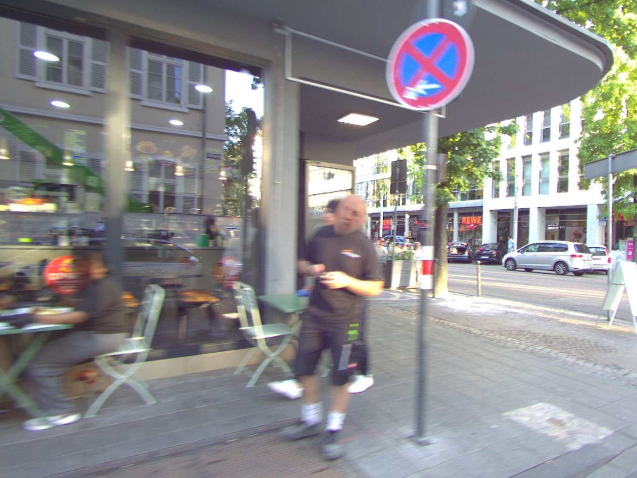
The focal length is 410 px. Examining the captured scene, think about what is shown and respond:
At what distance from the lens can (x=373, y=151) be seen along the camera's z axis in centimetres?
1054

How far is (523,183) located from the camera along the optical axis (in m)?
29.4

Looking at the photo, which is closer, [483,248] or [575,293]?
[575,293]

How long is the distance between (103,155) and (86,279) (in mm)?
1100

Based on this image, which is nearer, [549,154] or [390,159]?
[390,159]

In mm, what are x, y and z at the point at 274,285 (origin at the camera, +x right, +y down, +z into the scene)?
(-467, 478, 4461)

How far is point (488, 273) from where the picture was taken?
59.0 ft

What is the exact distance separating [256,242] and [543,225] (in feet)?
121

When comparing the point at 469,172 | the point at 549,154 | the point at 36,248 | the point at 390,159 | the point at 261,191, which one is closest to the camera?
the point at 261,191

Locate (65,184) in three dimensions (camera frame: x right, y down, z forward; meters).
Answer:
(-5.31, -1.11, 9.14)

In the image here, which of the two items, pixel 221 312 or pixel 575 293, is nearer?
pixel 221 312

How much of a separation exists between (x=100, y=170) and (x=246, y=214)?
168 cm

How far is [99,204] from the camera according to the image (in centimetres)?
373

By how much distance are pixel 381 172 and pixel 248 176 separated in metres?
39.8

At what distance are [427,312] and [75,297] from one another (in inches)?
234

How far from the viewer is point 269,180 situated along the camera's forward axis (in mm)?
4407

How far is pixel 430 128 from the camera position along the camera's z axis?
2.85 metres

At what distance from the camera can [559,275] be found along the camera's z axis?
17.7 m

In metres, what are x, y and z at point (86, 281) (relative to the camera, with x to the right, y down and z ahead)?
(-1.70, 0.30, 3.19)

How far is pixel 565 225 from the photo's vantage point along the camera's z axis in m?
29.7

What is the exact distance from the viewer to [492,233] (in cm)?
3204

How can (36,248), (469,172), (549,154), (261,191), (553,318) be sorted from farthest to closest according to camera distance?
(549,154) > (469,172) > (553,318) > (36,248) > (261,191)

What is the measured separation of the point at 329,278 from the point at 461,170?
10039mm
